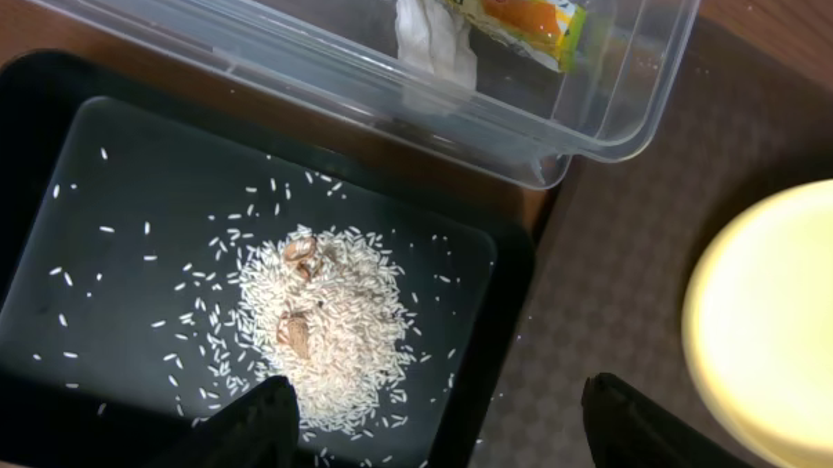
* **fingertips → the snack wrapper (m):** 0.23
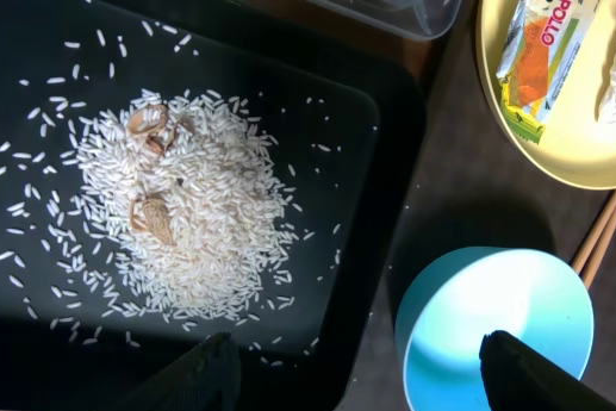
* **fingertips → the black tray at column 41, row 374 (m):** 0.17
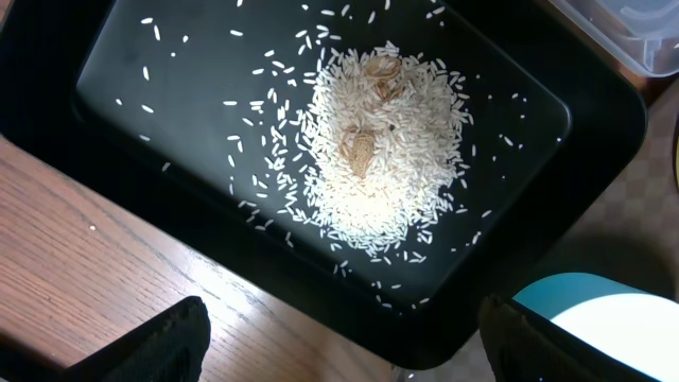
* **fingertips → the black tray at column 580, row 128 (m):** 0.19
